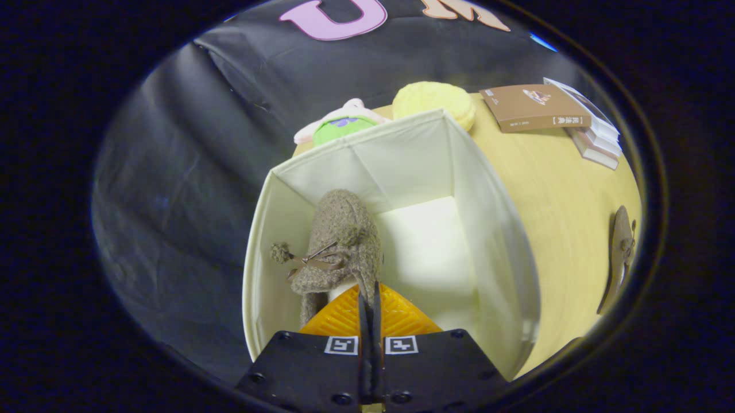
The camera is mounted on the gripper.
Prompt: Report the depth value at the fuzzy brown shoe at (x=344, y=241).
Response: 139 millimetres from the camera.

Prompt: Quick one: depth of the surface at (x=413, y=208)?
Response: The camera is 267 millimetres from the surface at (x=413, y=208).

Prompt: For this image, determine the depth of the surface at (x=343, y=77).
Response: 450 millimetres from the camera.

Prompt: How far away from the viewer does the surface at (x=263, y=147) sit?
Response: 606 millimetres from the camera.

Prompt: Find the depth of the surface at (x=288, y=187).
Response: Looks like 192 millimetres.

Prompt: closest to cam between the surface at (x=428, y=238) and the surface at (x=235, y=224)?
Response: The surface at (x=428, y=238), it seems.

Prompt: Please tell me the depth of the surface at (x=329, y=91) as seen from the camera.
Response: Close to 500 millimetres.

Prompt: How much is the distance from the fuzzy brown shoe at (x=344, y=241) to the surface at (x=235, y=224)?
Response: Around 650 millimetres, point to point.

